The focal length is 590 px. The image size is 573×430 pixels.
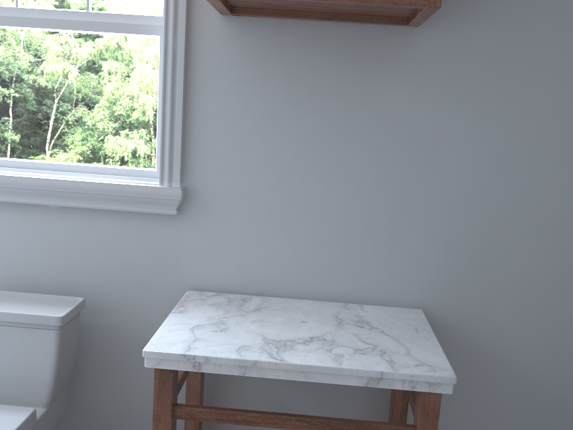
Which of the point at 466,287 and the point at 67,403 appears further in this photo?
the point at 67,403

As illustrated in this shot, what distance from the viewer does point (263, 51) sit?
1943 mm

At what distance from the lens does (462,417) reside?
212cm

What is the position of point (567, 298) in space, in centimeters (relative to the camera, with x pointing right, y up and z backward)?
(97, -29, -203)

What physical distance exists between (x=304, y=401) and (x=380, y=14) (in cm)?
136

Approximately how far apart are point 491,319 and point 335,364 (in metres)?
0.77

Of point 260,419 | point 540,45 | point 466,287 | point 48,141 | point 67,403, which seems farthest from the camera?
point 48,141

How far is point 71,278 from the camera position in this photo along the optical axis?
211cm

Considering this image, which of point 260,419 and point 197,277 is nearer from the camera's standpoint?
point 260,419

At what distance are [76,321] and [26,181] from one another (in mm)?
511

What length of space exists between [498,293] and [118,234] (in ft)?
4.42

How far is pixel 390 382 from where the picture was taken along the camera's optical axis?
1.54 m

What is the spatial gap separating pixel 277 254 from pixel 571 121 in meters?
1.07

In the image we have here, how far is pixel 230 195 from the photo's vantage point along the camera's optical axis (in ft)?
6.66

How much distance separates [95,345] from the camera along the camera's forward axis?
2.15m

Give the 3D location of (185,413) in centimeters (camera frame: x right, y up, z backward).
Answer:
(-28, -55, -162)

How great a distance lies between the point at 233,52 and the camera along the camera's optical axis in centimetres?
195

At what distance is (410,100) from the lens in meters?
1.94

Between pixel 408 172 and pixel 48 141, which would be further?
pixel 48 141

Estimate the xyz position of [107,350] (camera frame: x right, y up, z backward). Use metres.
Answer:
(-0.66, -0.50, -2.15)

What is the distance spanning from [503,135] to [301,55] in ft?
2.37

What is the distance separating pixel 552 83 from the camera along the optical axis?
1.91 metres

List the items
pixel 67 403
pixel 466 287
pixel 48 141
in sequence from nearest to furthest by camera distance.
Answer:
1. pixel 466 287
2. pixel 67 403
3. pixel 48 141
